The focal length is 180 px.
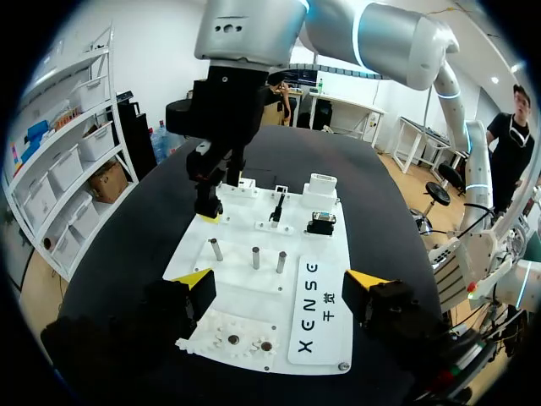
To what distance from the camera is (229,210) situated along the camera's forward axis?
0.997ft

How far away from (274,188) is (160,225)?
237 millimetres

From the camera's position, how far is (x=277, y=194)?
32.7cm

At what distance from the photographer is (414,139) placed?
2.244 m

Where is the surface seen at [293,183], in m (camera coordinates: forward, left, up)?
(0.385, -0.033, 0.050)

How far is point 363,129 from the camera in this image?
253.1 cm

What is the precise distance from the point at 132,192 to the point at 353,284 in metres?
0.472

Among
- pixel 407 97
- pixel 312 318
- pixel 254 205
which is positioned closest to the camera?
pixel 312 318

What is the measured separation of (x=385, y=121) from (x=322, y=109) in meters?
1.103

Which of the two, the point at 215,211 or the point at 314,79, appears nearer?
the point at 215,211

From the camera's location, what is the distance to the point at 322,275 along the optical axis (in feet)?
0.734

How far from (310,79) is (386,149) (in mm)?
1761

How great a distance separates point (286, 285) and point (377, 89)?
3.130 meters

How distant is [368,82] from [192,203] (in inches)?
121.01

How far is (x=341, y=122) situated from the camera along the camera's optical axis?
2.559 meters

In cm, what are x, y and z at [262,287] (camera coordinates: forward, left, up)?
(20.4, 2.0, -9.9)

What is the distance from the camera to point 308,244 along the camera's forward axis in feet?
0.864

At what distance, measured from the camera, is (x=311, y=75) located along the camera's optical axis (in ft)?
7.352

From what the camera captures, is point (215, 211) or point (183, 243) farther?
point (183, 243)

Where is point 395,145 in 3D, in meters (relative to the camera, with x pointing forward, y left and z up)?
(2.491, -2.028, 1.063)

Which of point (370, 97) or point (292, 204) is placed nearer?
point (292, 204)

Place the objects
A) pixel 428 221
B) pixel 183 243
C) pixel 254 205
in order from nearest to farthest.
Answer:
pixel 183 243 < pixel 254 205 < pixel 428 221

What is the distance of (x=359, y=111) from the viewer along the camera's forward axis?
2359mm
